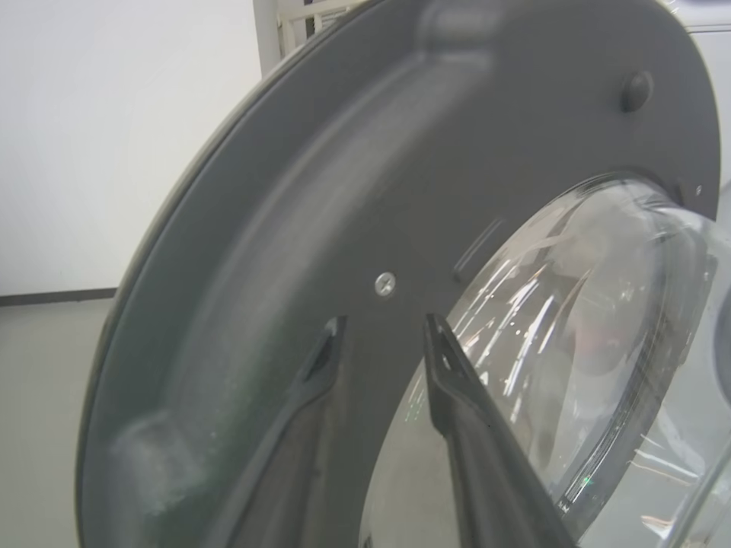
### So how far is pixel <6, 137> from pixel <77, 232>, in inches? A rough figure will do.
Looks like 14 in.

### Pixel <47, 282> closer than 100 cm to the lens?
No.

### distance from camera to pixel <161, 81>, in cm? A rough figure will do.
Estimated at 122 cm.

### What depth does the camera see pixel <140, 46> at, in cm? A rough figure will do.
118 cm or so.

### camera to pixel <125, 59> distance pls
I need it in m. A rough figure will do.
1.19 m from the camera.

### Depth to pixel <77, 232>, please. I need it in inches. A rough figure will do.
Roughly 53 in from the viewpoint.

